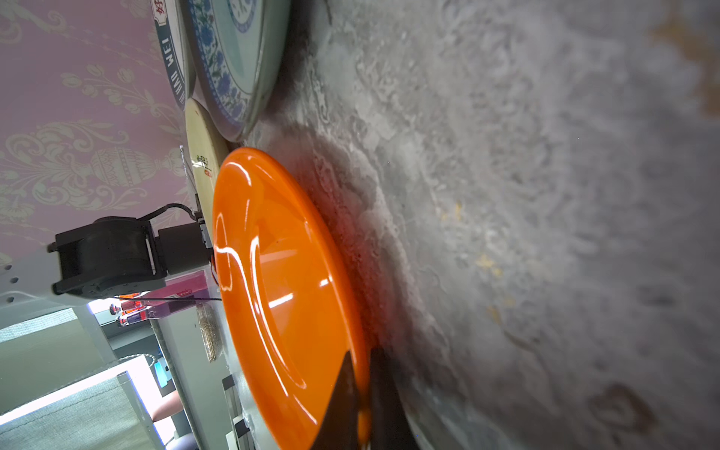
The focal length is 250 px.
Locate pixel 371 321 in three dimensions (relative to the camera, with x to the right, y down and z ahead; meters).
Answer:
(0.003, 0.036, 0.096)

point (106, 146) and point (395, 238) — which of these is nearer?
point (395, 238)

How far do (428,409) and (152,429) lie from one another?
4.592 ft

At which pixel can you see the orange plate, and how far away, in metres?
(273, 273), 0.146 metres

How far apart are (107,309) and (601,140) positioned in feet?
3.312

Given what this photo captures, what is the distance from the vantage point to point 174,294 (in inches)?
27.96

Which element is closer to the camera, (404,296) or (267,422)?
(404,296)

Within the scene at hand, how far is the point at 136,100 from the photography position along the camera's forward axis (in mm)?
498

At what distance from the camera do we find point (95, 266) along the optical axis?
281 mm

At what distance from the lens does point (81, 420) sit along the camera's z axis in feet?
2.622

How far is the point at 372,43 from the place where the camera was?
68mm

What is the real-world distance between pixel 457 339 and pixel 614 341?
0.031 m

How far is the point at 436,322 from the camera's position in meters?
0.070

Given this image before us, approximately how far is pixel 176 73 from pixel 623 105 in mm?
371

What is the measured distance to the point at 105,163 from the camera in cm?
51.0

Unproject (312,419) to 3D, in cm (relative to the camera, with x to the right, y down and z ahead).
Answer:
(-2.6, 9.8, 13.2)

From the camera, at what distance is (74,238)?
0.285 m

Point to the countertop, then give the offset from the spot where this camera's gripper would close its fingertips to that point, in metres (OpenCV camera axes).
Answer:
(546,195), offset (0.033, -0.054, -0.050)

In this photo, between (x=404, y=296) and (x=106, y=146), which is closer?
(x=404, y=296)
